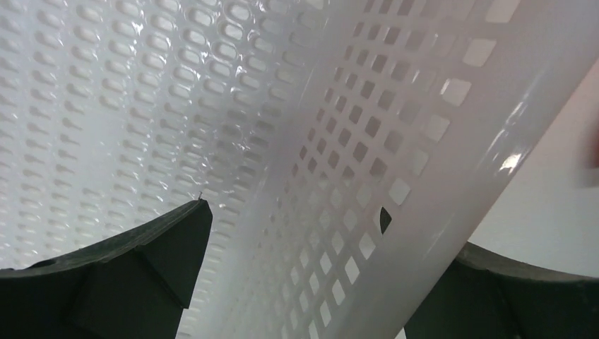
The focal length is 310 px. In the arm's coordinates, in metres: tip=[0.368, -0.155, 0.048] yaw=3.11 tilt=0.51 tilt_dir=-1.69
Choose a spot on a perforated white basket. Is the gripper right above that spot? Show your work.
Perforated white basket: pixel (315, 109)
Spot straight below the gripper: (293, 207)
Error right in the picture ≈ 0.012 m
Error up in the picture ≈ 0.042 m
Picture right, in the arm's axes = (cos(yaw), sin(yaw)) = (cos(3.11), sin(3.11)) = (-1.000, 0.032)
Picture up, in the arm's axes = (-sin(yaw), cos(yaw)) = (-0.032, -1.000)
Move = error right × picture right + error up × picture up = 0.012 × (-1.000, 0.032) + 0.042 × (-0.032, -1.000) = (-0.013, -0.042) m
Goal = tip + move = (0.368, -0.155) + (-0.013, -0.042) = (0.355, -0.197) m
Length of the move = √((-0.013)² + (-0.042)²) = 0.044 m
Lined up (within 0.02 m)? 0.044 ≥ 0.02, so no
